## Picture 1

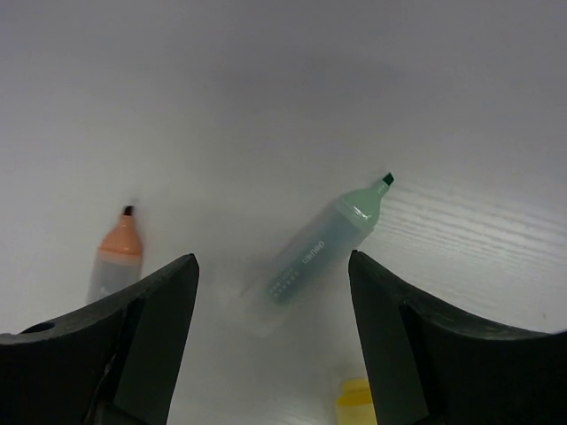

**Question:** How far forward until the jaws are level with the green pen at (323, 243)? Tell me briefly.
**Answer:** Estimated 2.6 centimeters.

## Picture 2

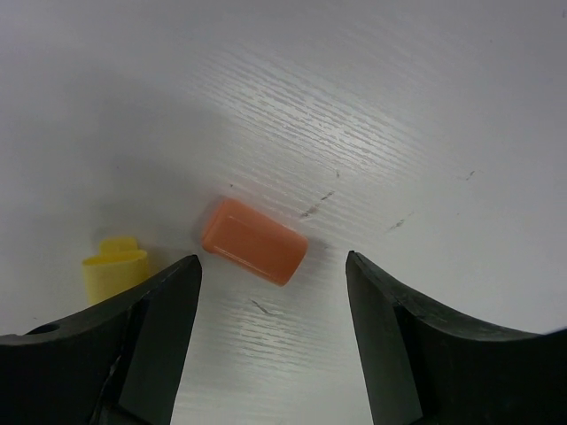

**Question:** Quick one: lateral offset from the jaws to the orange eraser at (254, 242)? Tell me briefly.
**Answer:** About 0.7 centimeters to the left.

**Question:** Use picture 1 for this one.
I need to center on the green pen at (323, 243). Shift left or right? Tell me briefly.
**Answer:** Right, as far as I can tell.

